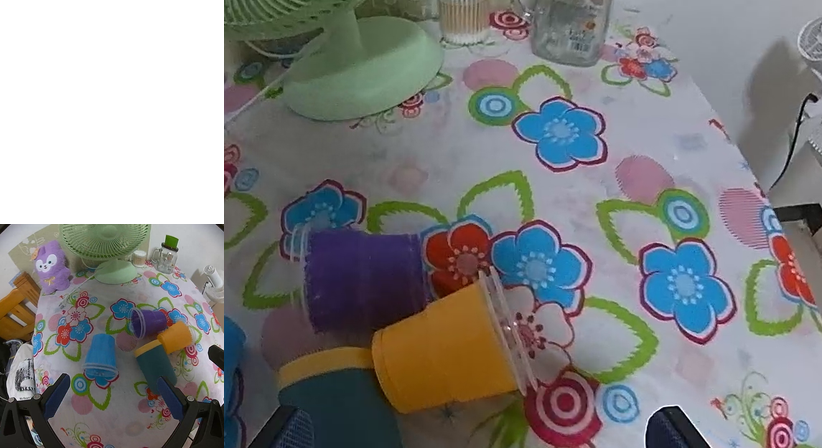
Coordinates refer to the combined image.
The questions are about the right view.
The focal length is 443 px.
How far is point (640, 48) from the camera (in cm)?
44.1
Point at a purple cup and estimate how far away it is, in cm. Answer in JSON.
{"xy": [364, 277], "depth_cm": 25.6}
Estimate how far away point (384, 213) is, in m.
0.343
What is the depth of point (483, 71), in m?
0.418
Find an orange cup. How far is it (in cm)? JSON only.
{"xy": [446, 352], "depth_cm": 23.0}
